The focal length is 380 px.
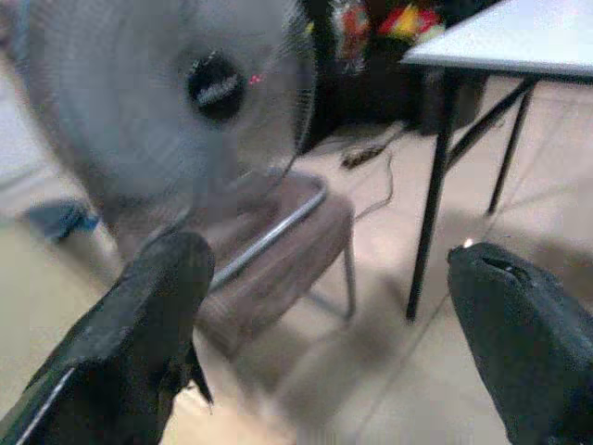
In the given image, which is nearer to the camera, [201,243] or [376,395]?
[201,243]

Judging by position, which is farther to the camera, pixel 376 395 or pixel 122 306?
pixel 376 395

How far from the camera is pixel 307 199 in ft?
2.492

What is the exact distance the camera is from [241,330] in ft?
2.045

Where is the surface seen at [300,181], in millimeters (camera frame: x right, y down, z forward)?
(2, -85, 797)

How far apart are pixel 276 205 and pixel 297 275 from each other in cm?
14.5

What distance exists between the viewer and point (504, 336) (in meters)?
0.076

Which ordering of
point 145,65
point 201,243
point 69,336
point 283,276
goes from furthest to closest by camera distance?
point 283,276, point 145,65, point 201,243, point 69,336

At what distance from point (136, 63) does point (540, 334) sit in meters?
0.535

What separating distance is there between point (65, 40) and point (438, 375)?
933 millimetres

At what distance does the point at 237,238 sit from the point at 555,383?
2.151 feet

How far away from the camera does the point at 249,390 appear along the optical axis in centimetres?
91.4

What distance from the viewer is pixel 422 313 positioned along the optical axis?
994 mm

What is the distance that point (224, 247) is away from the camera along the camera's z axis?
68.7 cm

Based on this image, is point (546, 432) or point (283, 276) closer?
point (546, 432)

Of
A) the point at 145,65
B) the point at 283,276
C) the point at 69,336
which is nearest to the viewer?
the point at 69,336

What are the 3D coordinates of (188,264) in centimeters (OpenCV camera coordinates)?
(-2.5, 1.0, 8.5)

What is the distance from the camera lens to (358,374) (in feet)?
2.971

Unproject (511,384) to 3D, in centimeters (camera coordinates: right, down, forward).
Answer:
(4.2, 3.2, 7.5)

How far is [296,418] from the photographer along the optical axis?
33.61 inches

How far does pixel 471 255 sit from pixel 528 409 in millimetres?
33

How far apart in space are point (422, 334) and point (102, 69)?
87.7 centimetres

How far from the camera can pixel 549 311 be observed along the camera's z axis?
6.6 cm
